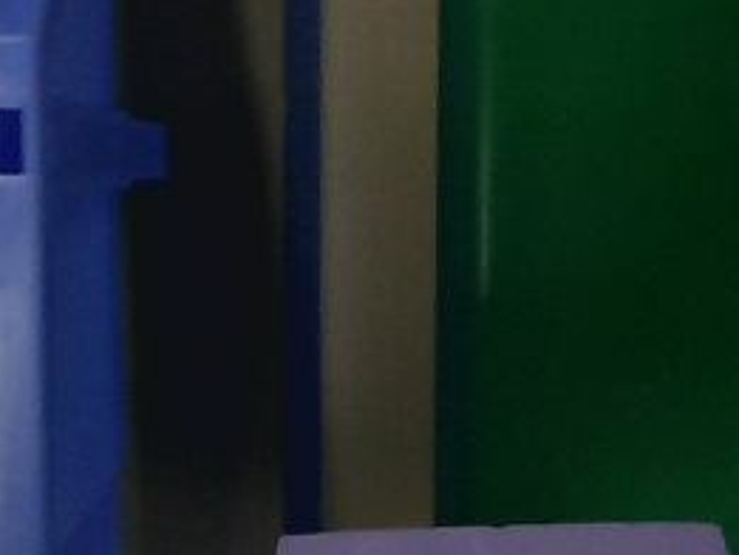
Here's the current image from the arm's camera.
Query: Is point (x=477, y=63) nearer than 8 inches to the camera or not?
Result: no
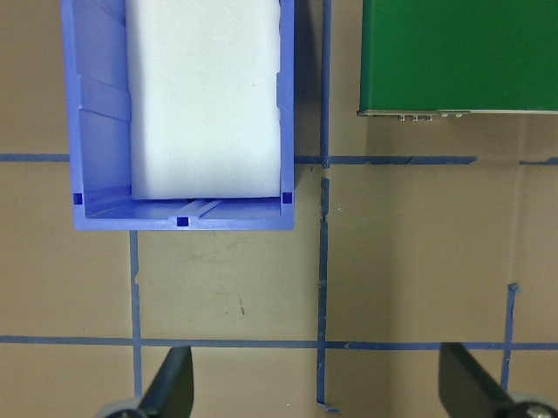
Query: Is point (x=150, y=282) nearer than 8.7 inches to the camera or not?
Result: no
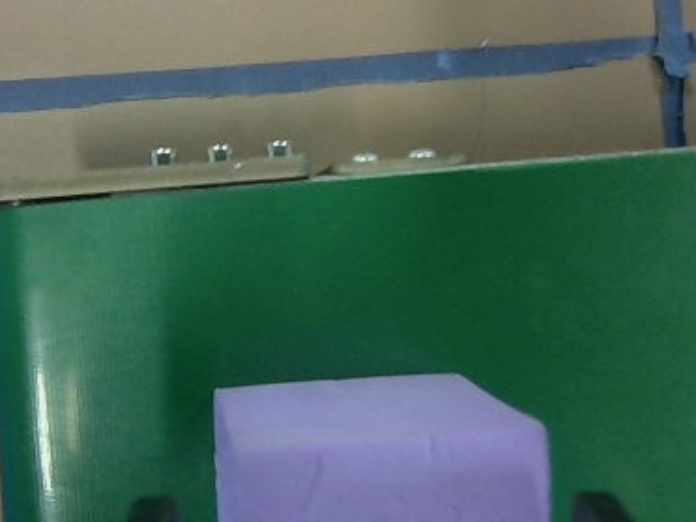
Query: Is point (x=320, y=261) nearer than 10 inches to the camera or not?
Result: yes
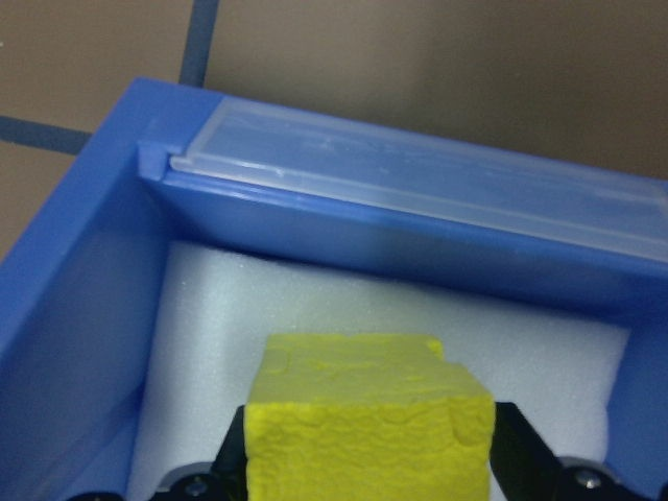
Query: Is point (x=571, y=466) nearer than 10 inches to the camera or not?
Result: yes
